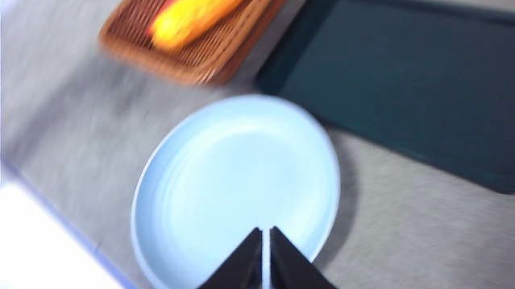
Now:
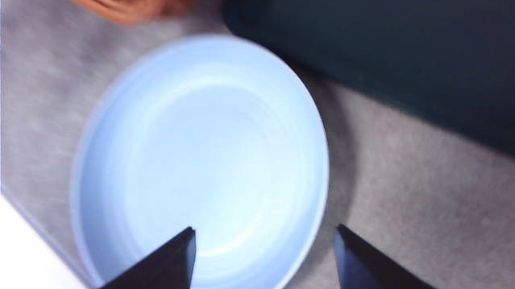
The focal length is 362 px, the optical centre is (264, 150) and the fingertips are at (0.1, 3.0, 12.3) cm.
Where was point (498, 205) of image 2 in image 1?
[460, 213]
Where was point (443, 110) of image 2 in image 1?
[417, 149]
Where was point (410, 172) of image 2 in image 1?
[397, 192]
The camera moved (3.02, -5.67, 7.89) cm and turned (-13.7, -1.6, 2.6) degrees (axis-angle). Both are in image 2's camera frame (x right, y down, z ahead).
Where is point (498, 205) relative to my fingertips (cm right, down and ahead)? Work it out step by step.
Match in image 1: (460, 213)
Lens distortion: small
Without the rotation = (460, 213) rotated by (13.7, 1.6, -2.6) degrees = (472, 117)
Shift in y = 117 - 205 = -88 px
Pixels from centre = 117 - 150 = -33 px
Depth = (focal length × move down - pixels from centre × move ahead) / shift = (362 × (-5.67) - (-33) × 7.89) / (-88) = (-2052.54 - (-260.37)) / (-88) = -1792.17 / (-88) = 20.4 cm
Right of the camera = (x - centre x) × depth / focal length = (498 - 264) × 20.4 / 362 = 13.2 cm
Down from the camera = (y - centre y) × depth / focal length = (205 - 150) × 20.4 / 362 = 3.1 cm
From the fingertips = (right, down, depth) - fingertips = (13.2, 3.1, 20.4) - (0.1, 3.0, 12.3) = (13.1, 0.1, 8.1) cm
Is that point where the fingertips would close? no
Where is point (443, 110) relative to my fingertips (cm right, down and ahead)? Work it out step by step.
Match in image 1: (417, 149)
Lens distortion: small
Without the rotation = (417, 149) rotated by (13.7, 1.6, -2.6) degrees = (432, 53)
Shift in y = 53 - 110 = -57 px
Pixels from centre = 53 - 150 = -97 px
Depth = (focal length × move down - pixels from centre × move ahead) / shift = (362 × (-5.67) - (-97) × 7.89) / (-57) = (-2052.54 - (-765.33)) / (-57) = -1287.21 / (-57) = 22.6 cm
Right of the camera ≈ 11.0 cm
Down from the camera ≈ -2.4 cm
From the fingertips = (right, down, depth) - fingertips = (11.0, -2.4, 22.6) - (0.1, 3.0, 12.3) = (10.9, -5.4, 10.3) cm
Is that point where the fingertips would close? no
